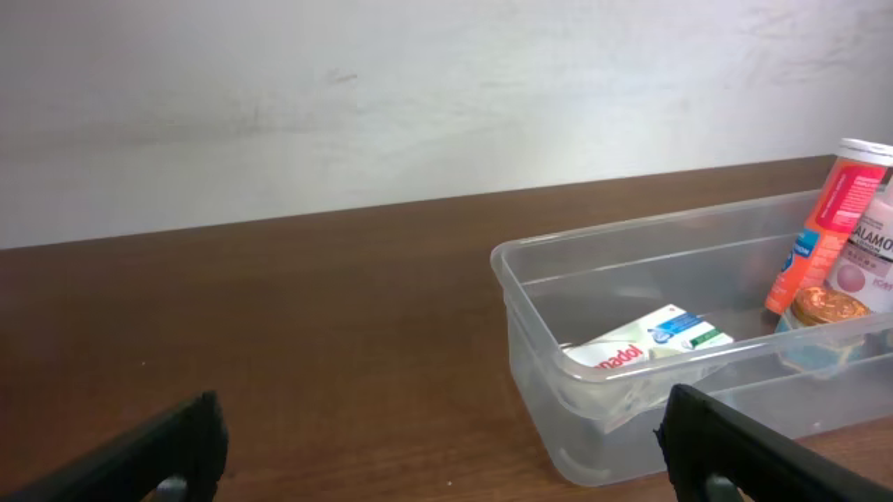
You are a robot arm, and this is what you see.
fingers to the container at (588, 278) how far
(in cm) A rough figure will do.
About 25 cm

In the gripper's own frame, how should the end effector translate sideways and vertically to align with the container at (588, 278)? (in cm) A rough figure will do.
Right by 10 cm; down by 9 cm

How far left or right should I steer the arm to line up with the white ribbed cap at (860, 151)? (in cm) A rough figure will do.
Right by 28 cm

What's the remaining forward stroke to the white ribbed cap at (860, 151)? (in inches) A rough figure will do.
About 9 in

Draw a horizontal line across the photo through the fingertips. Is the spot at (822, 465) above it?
No

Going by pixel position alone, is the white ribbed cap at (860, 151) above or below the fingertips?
Above

